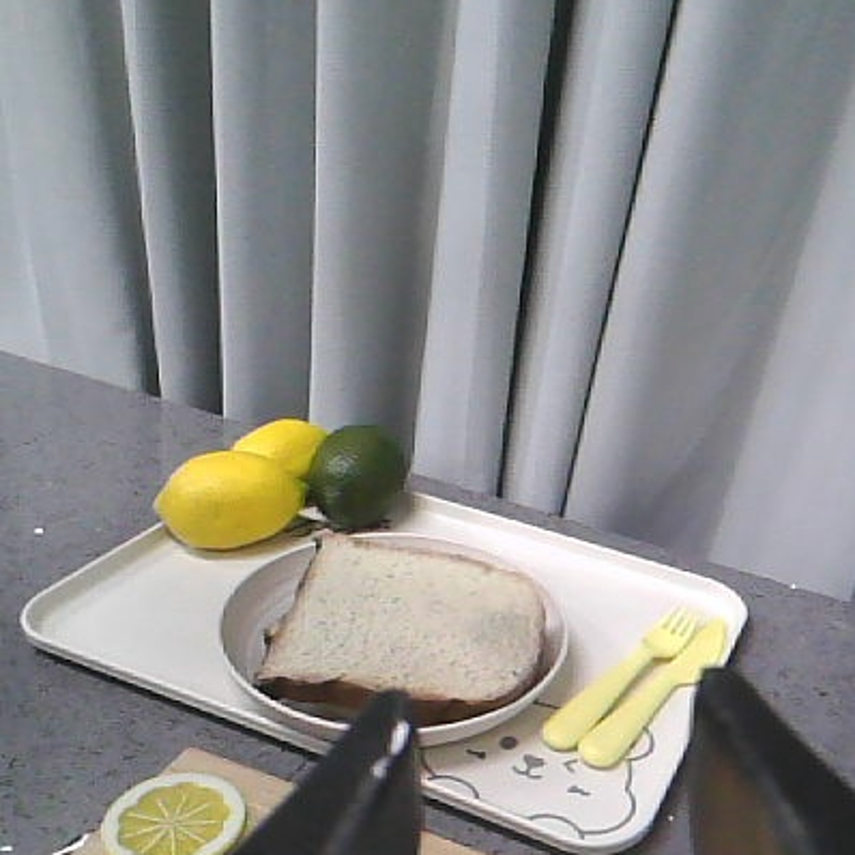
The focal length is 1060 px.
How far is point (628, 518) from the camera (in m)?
0.806
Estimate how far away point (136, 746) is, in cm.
52.7
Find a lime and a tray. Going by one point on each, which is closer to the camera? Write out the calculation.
Lime: pixel (357, 477), depth ≈ 70.5 cm
Tray: pixel (136, 613), depth ≈ 62.4 cm
Comparison: 62.4 < 70.5
Closer to the camera: tray
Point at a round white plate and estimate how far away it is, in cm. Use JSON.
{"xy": [261, 600], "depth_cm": 61.8}
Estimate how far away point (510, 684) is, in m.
0.539
